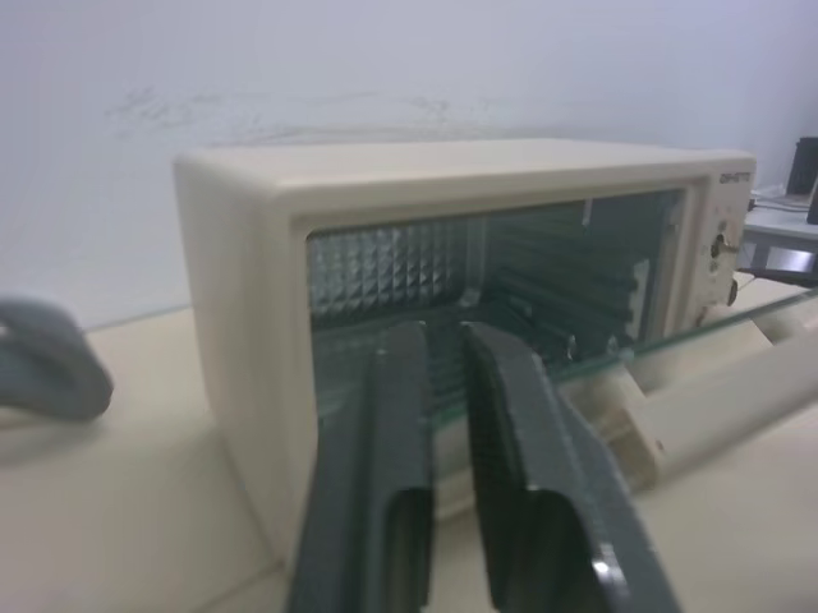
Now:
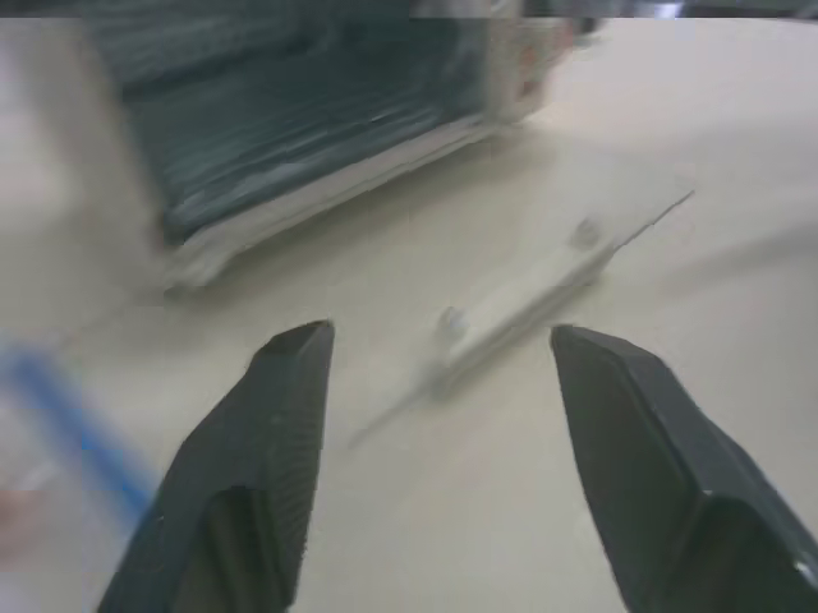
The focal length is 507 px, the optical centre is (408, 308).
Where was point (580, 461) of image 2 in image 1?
on the gripper
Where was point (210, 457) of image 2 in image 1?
on the gripper
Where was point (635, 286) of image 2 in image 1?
out of view
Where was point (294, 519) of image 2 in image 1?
on the gripper
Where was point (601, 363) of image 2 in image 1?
on the gripper
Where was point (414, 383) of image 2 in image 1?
out of view
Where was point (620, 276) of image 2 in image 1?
out of view
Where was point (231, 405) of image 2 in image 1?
on the gripper
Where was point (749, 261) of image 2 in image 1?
out of view
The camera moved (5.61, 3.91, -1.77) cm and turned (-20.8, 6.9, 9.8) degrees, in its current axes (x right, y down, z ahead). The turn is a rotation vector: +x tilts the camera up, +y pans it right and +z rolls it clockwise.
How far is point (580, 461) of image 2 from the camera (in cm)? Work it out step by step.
In image 1: it moves with the camera, so can't triangulate
Depth by eye: about 8.5 cm
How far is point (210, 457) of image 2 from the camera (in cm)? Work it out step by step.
In image 1: it moves with the camera, so can't triangulate
Depth by eye: about 6.5 cm
